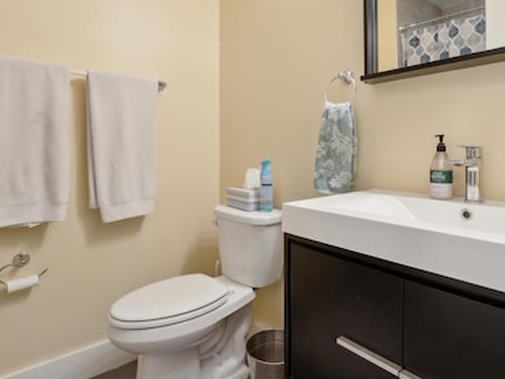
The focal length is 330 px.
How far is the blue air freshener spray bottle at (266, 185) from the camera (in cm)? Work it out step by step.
Endpoints: (266, 158), (266, 211)
Actual span ≈ 23.2 cm
Span in pixels = 211 − 158 = 53 px
Distance from the camera = focal length × actual span ÷ span in pixels = 330 × 23.2 ÷ 53 = 144.5 cm
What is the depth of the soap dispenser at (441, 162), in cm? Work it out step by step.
Endpoints: (441, 133), (441, 199)
Actual span ≈ 20.0 cm
Span in pixels = 199 − 133 = 66 px
Distance from the camera = focal length × actual span ÷ span in pixels = 330 × 20.0 ÷ 66 = 100.0 cm
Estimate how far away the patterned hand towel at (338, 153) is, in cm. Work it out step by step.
Endpoints: (341, 102), (332, 194)
Actual span ≈ 35.5 cm
Span in pixels = √((341 − 332)² + (194 − 102)²) = 92 px
Distance from the camera = focal length × actual span ÷ span in pixels = 330 × 35.5 ÷ 92 = 127.3 cm
